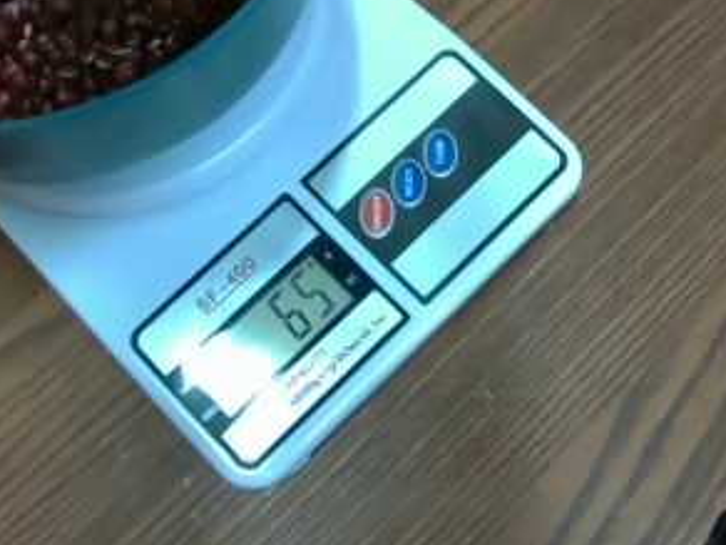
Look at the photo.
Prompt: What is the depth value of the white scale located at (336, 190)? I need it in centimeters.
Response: about 25.8 centimeters

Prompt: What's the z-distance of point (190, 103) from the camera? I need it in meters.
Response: about 0.203 meters

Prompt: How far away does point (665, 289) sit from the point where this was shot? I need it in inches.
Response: about 10.4 inches

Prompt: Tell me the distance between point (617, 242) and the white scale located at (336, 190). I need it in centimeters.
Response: about 9.4 centimeters

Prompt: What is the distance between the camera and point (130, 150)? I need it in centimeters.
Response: about 21.2 centimeters

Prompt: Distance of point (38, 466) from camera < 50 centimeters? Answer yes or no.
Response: yes

